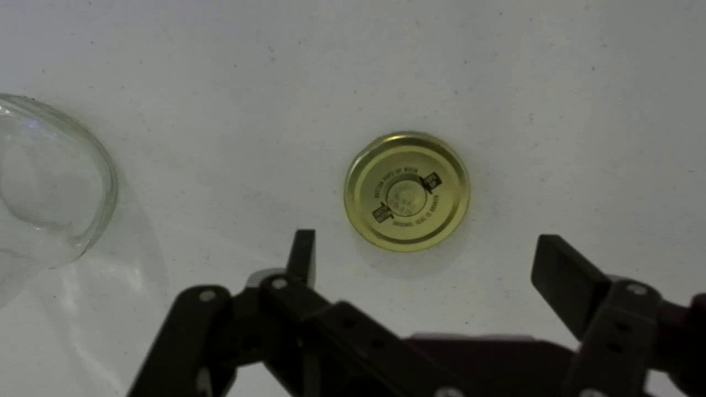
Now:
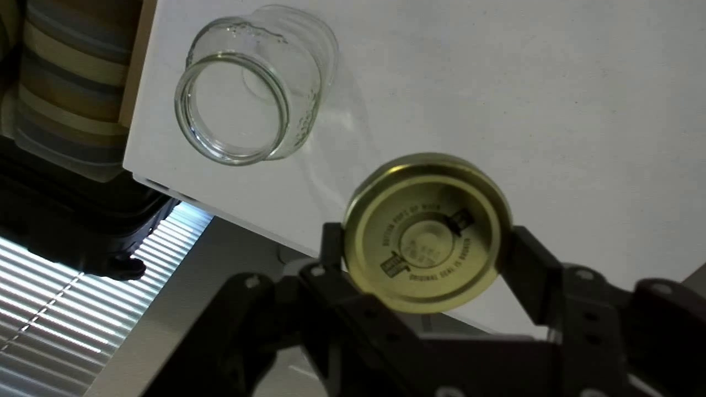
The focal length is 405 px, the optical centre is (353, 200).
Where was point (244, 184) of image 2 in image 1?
out of view
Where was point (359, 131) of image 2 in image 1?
[152, 296]
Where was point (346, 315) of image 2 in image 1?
on the gripper
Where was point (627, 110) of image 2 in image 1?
hidden
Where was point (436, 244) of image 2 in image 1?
moved
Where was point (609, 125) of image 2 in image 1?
hidden
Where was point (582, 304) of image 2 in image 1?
on the gripper
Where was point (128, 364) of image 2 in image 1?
out of view
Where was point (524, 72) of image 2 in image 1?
[401, 272]
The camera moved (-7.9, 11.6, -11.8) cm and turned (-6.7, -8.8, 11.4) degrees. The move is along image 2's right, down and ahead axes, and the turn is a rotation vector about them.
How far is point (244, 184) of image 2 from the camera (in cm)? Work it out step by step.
In image 1: out of view, so can't triangulate
Depth by eye ~ 43.1 cm
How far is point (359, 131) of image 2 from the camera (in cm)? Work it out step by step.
In image 1: (152, 296)
Lens distortion: small
Without the rotation = (152, 296) rotated by (6.7, 8.8, -11.4) degrees = (244, 272)
Parallax in y = 272 - 131 = 141 px
Pixels from centre = 272 - 200 = 72 px
Depth = (focal length * move down - pixels from centre * move ahead) / parallax = (405 * 11.6 - 72 * (-11.8)) / 141 = (4698 - (-849.6)) / 141 = 5547.6 / 141 = 39.3 cm
